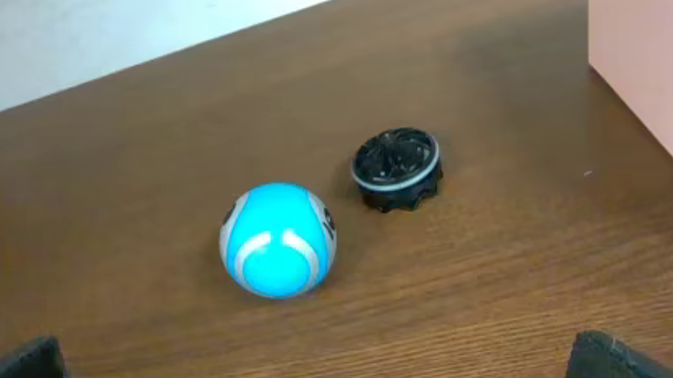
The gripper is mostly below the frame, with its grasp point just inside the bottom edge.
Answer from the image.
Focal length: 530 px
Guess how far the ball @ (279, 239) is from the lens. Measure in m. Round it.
0.25 m
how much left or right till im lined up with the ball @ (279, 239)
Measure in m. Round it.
0.02 m to the left
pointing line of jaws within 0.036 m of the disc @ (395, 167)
no
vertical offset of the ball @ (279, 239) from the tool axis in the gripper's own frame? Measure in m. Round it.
0.06 m down
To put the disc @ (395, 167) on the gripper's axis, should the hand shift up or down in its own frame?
down
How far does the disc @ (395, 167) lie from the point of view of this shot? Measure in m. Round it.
0.30 m
